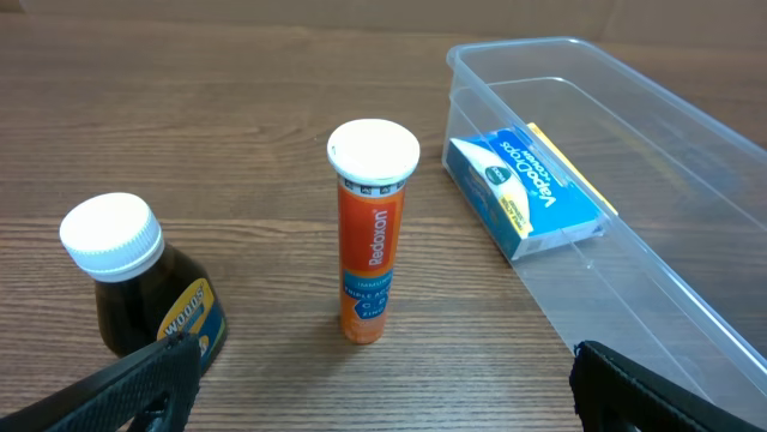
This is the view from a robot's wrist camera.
For alignment with the white cap at pixel (x=126, y=276), what lateral step should the arm take in inches? Tell me briefly.
=> Something like 4 inches left.
Is the box at pixel (x=526, y=191) within a radius of 19 inches around the gripper fingertips? (Y/N)
=> Y
How far is the white cap at pixel (x=126, y=276) beyond where the jaws currently end, along the gripper axis in inches? Tell me briefly.
=> About 2 inches along the axis.
